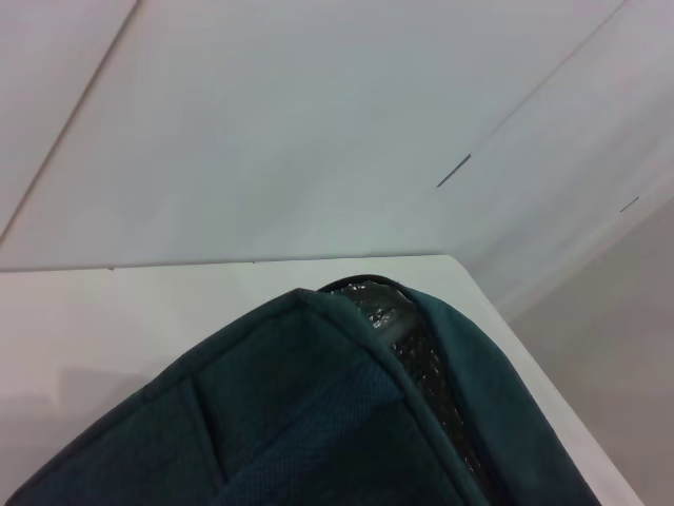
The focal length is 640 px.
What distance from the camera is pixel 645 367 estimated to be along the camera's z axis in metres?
1.55

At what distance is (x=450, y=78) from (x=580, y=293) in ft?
4.29

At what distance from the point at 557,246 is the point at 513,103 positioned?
69.5 cm

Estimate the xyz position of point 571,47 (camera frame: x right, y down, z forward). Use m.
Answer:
(0.192, -0.166, 0.516)

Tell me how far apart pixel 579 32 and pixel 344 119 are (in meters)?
0.22

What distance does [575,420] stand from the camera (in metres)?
0.75

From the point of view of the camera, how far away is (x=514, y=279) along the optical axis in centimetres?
122.9

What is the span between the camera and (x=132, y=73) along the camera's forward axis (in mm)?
296

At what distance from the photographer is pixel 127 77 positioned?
297mm

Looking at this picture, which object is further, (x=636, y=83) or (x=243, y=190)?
(x=636, y=83)

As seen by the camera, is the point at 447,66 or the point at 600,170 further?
the point at 600,170

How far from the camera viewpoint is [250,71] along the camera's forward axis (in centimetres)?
33.7

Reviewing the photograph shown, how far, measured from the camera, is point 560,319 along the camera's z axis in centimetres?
165.7

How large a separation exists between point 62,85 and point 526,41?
1.081ft

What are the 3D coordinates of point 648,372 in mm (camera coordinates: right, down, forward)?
(761, 278, 1551)

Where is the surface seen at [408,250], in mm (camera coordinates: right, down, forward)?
(87, -7, 715)

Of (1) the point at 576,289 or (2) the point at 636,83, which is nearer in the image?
(2) the point at 636,83

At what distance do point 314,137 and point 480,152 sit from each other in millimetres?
229

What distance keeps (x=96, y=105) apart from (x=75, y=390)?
151 millimetres

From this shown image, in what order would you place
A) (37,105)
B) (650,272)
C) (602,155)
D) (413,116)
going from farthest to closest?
1. (650,272)
2. (602,155)
3. (413,116)
4. (37,105)

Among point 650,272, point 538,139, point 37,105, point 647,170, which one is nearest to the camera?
point 37,105

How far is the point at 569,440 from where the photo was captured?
708 millimetres

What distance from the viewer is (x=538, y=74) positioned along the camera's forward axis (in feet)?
1.72
